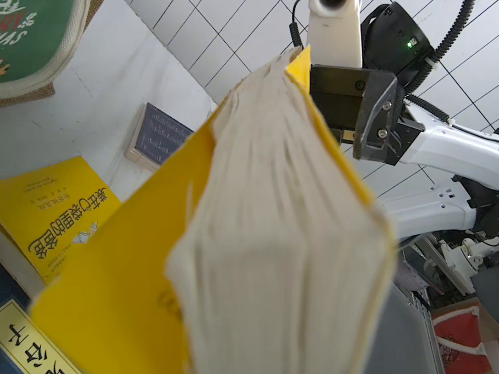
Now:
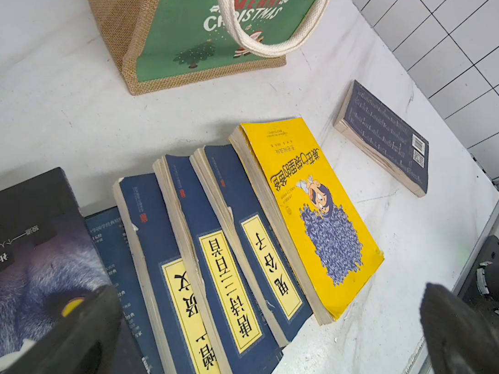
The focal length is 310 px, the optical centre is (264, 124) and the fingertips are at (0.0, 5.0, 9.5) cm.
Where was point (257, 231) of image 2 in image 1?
[13, 322]
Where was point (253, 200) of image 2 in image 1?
[4, 282]
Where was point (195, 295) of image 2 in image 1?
out of view
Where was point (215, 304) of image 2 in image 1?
out of view
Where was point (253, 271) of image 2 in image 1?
out of view
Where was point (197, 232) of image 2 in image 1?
out of view
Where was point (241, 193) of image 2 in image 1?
out of view
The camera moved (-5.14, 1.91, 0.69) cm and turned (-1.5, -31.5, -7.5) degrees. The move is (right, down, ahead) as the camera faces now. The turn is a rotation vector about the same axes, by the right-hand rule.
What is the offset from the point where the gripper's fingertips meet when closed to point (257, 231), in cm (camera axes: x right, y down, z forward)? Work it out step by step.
Same point in image 1: (13, 322)
Lens distortion: small
Corrected for the turn = (13, 322) rotated by (1.5, 31.5, 7.5) degrees = (208, 251)
Disparity in x = 208 - 257 = -49 px
Pixels from centre = 208 - 264 = -56 px
Depth = (focal length × move right - pixels from centre × move ahead) / disparity = (310 × (-5.14) - (-56) × 0.69) / (-49) = (-1593.4 - (-38.64)) / (-49) = -1554.76 / (-49) = 31.7 cm
Right of the camera ≈ -0.6 cm
Down from the camera ≈ 10.3 cm
Offset = (right, down, depth) - fingertips = (-0.6, 10.3, 31.7) - (0.0, 5.0, 9.5) = (-0.6, 5.3, 22.2) cm
Between the fingers? no
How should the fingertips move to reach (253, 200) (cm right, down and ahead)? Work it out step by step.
Same point in image 1: (4, 282)
Lens distortion: small
Corrected for the turn = (4, 282) rotated by (1.5, 31.5, 7.5) degrees = (206, 219)
Disparity in x = 206 - 253 = -47 px
Pixels from centre = 206 - 264 = -58 px
Depth = (focal length × move right - pixels from centre × move ahead) / disparity = (310 × (-5.14) - (-58) × 0.69) / (-47) = (-1593.4 - (-40.02)) / (-47) = -1553.38 / (-47) = 33.1 cm
Right of the camera ≈ -1.1 cm
Down from the camera ≈ 7.6 cm
Offset = (right, down, depth) - fingertips = (-1.1, 7.6, 33.1) - (0.0, 5.0, 9.5) = (-1.1, 2.6, 23.6) cm
Between the fingers? no
